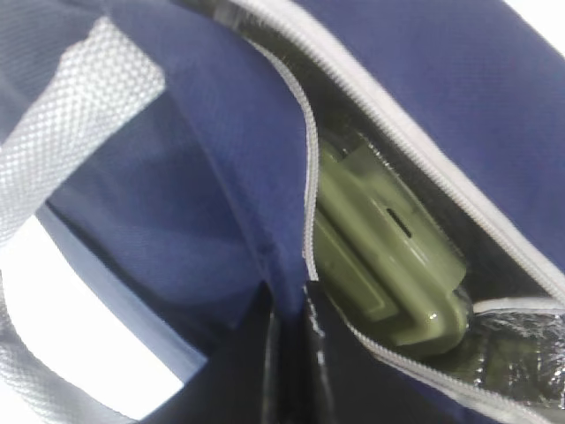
[request] In this image, which is closer: point x=271, y=303 or point x=249, y=371?
[reply] point x=249, y=371
[request] Please estimate how far point x=271, y=303 lies from point x=256, y=393.
[reply] 3.6 cm
[request] Can you tell how far point x=248, y=319 is from the camera?
[reply] 10.5 cm
[request] If I drew a straight line from point x=248, y=319 to point x=291, y=329, how long would it be?
[reply] 1.1 cm
